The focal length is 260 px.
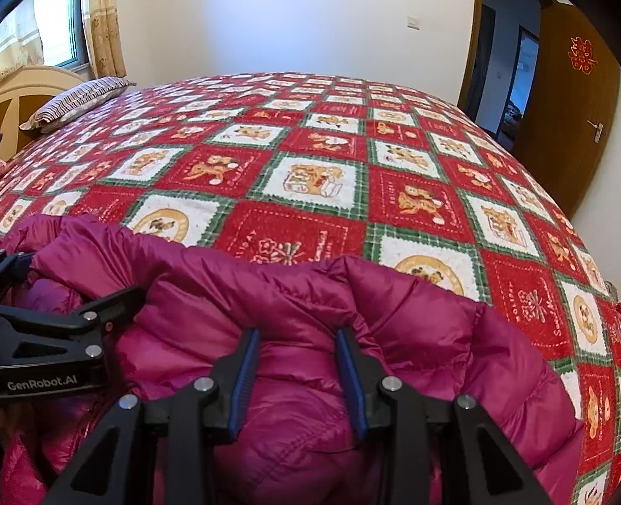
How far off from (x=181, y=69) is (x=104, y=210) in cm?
211.9

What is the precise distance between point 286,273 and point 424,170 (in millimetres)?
221

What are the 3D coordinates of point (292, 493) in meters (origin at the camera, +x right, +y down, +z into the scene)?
(-0.005, 0.085, 0.061)

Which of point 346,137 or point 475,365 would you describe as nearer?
point 475,365

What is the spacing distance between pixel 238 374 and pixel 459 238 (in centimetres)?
18.7

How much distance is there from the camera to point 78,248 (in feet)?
0.378

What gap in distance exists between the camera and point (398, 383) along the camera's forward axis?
0.075 meters

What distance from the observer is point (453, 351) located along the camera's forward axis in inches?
3.83

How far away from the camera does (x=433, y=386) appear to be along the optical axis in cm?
9.1

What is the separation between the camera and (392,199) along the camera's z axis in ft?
0.695

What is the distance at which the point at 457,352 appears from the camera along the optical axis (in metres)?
0.097

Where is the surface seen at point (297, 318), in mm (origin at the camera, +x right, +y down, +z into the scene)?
(-6, 31, 117)

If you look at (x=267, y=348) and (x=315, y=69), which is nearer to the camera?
(x=267, y=348)

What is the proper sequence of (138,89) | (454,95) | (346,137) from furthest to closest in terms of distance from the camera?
(454,95), (138,89), (346,137)

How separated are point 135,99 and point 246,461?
43.62 inches

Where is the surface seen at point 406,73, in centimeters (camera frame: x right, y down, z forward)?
(71.3, -131.0, 144.8)

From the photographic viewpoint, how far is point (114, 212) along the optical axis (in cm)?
17.9

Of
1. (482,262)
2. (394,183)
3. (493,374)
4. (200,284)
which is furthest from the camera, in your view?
(394,183)

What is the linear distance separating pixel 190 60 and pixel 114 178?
201.2cm

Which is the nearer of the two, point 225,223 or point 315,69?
point 225,223

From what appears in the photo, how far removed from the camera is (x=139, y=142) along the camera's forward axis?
0.984 feet

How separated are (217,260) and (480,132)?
67.8cm

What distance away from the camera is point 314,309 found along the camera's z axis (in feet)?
0.389
